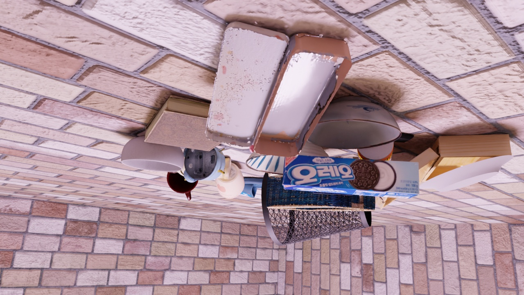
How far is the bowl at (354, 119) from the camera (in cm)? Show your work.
Endpoints: (311, 133), (401, 133)
Physical size ~ 14.1 cm
Size in pixels = 401 - 311 = 90 px
Focal length ~ 380 px
Depth = focal length * physical size / size in pixels = 380 * 14.1 / 90 = 59.5 cm
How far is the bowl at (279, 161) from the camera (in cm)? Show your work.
Endpoints: (248, 167), (325, 151)
Physical size ~ 15.8 cm
Size in pixels = sqrt((325 - 248)**2 + (167 - 151)**2) = 79 px
Depth = focal length * physical size / size in pixels = 380 * 15.8 / 79 = 76.0 cm
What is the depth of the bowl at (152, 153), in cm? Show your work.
Endpoints: (122, 149), (184, 162)
Physical size ~ 14.1 cm
Size in pixels = sqrt((184 - 122)**2 + (162 - 149)**2) = 63 px
Depth = focal length * physical size / size in pixels = 380 * 14.1 / 63 = 85.0 cm
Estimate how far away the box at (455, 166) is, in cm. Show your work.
Endpoints: (410, 160), (508, 135)
Physical size ~ 22.4 cm
Size in pixels = sqrt((508 - 410)**2 + (160 - 135)**2) = 101 px
Depth = focal length * physical size / size in pixels = 380 * 22.4 / 101 = 84.3 cm
